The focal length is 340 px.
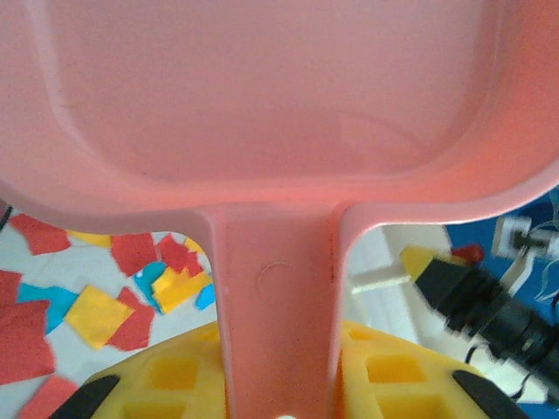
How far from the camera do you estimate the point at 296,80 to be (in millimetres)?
92

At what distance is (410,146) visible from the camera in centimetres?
9.4

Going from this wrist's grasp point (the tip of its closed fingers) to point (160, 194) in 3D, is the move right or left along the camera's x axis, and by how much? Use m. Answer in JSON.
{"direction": "left", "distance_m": 0.032}

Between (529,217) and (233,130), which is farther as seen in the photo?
(529,217)

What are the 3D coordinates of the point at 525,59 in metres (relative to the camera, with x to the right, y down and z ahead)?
(0.060, -0.036, 0.083)

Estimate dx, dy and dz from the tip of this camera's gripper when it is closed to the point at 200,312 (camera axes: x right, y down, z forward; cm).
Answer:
(-10.1, 9.4, 33.5)

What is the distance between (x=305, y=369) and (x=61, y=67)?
0.10m

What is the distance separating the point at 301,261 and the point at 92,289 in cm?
35.2

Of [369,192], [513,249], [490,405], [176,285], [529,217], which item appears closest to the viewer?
[490,405]

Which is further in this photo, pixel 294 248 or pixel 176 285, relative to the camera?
pixel 176 285

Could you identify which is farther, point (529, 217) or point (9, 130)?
point (529, 217)

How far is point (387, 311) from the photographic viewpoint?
0.75 metres

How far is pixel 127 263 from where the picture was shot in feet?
1.26

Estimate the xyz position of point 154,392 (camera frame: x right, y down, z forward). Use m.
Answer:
(-0.023, 0.033, 0.062)

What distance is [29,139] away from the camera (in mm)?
77

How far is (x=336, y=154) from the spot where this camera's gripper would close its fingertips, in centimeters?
5.2

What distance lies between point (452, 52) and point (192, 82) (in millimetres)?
69

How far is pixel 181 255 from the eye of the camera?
1.426 ft

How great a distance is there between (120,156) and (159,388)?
60 millimetres

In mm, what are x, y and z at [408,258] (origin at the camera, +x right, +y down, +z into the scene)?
(138, 54, 368)

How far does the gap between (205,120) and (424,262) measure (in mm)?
320

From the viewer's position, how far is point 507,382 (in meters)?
0.36

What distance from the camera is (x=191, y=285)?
43.0cm

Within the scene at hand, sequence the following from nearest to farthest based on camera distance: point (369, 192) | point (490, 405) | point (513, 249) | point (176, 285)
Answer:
point (490, 405), point (369, 192), point (513, 249), point (176, 285)

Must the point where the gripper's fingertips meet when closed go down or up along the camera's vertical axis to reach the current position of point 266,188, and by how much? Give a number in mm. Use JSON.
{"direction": "up", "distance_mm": 40}

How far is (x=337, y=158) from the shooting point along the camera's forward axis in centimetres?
9.5

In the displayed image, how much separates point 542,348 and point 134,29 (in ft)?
1.33
